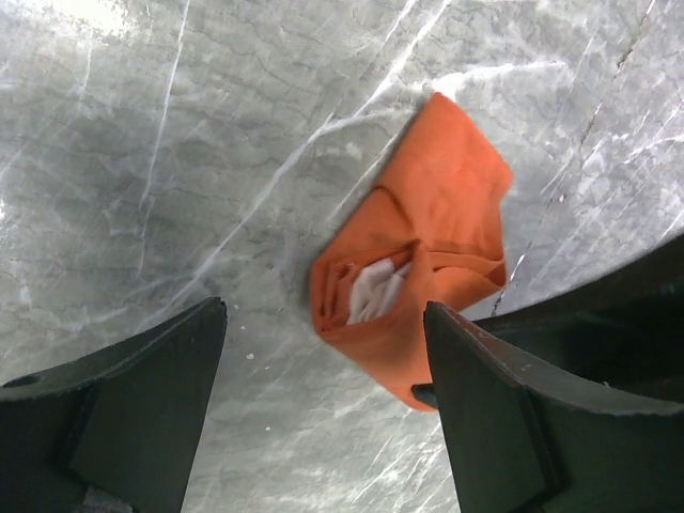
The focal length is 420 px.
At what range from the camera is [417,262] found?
0.18 metres

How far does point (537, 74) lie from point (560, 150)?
0.05m

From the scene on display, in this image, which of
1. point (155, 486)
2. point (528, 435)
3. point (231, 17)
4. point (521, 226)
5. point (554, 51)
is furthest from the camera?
point (521, 226)

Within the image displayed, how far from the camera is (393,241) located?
0.18 m

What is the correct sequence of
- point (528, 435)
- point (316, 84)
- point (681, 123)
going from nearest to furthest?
point (528, 435) → point (316, 84) → point (681, 123)

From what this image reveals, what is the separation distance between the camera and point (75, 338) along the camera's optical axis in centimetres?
14.4

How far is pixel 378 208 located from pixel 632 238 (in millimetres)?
257

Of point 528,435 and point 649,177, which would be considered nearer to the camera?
point 528,435

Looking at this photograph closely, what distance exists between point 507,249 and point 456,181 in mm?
76

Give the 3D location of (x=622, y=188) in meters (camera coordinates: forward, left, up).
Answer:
(0.293, -0.199, 0.050)

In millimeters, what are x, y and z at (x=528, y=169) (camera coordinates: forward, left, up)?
(234, -106, 51)

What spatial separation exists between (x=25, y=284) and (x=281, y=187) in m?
0.09

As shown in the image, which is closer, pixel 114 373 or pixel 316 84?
pixel 114 373

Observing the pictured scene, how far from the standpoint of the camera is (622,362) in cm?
17.5

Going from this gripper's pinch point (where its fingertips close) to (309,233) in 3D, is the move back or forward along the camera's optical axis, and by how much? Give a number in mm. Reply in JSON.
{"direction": "forward", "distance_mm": 28}

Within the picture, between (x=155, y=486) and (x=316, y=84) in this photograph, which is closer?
(x=155, y=486)

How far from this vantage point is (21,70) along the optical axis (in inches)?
4.47

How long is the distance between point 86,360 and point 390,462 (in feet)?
0.73

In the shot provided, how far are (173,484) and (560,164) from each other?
0.825 feet

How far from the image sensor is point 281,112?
0.15m

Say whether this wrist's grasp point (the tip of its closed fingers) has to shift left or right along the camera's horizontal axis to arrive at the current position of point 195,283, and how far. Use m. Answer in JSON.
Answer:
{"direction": "left", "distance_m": 0.049}

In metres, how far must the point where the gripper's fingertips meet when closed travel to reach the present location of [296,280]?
0.04

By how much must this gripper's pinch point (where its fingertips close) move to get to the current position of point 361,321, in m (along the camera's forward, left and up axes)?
(0.020, -0.014, -0.007)

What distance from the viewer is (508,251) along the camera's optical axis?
0.25m

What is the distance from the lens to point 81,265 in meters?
0.14

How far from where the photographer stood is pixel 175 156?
0.14 metres

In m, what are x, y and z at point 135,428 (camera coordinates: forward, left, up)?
(0.086, 0.043, -0.035)
